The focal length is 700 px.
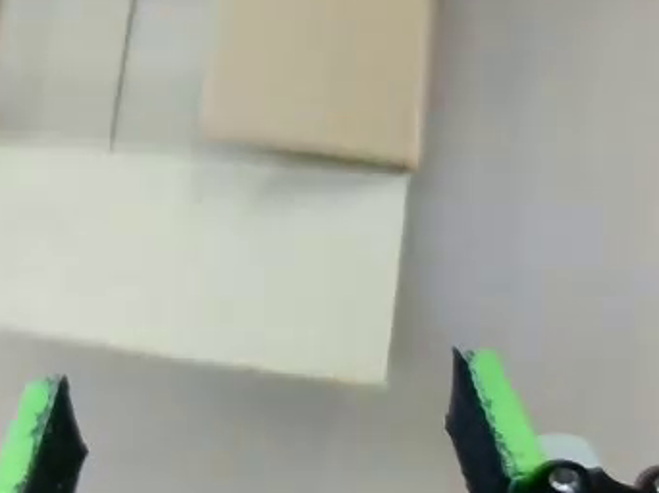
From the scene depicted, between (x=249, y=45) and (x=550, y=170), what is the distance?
24.0 cm

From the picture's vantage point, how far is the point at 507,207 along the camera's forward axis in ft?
1.571

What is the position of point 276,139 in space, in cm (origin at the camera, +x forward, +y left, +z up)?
(35.0, 2.6, 5.4)

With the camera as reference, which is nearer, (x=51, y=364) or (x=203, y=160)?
(x=203, y=160)

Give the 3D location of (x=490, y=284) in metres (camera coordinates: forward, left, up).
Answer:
(0.477, -0.111, -0.026)

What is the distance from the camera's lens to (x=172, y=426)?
0.491m

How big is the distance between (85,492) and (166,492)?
0.066m

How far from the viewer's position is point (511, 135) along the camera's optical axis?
0.481m

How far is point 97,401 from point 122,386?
0.96 inches

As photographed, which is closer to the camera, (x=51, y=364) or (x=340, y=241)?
(x=340, y=241)

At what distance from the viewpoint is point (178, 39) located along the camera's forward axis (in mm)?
499

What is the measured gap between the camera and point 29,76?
0.511 meters

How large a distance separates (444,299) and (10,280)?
0.281 m

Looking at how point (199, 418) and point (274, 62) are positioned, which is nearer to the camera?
point (274, 62)

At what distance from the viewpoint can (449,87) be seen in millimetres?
486

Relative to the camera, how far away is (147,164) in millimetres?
395

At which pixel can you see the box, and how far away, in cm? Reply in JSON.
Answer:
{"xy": [166, 91], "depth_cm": 49.8}

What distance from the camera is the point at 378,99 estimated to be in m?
0.367
